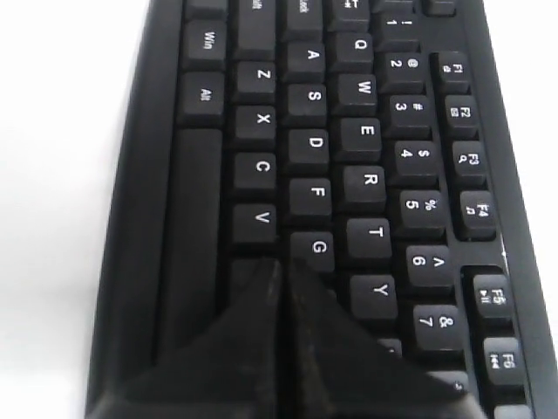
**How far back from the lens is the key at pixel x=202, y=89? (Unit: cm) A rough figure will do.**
Looks like 16 centimetres.

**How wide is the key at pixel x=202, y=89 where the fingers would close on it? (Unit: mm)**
Somewhere near 16 millimetres.

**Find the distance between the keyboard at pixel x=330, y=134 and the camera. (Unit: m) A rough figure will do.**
Roughly 0.16 metres from the viewpoint.

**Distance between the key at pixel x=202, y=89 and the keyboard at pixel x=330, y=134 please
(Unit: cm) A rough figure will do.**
It's about 5 centimetres.

